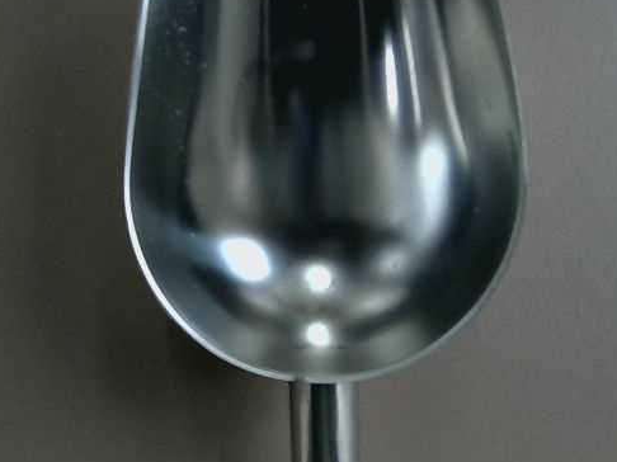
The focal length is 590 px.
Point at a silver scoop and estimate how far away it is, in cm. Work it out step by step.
Position in the image: (325, 170)
Edge pixels: (135, 247), (510, 247)
Size in pixels = 510 − 135 = 375 px
True size ≈ 8.8 cm
Distance from the camera = focal length × true size ÷ size in pixels = 590 × 8.8 ÷ 375 = 13.8 cm
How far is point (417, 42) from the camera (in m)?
0.137
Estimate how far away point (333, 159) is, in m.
0.137
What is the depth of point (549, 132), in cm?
18.0
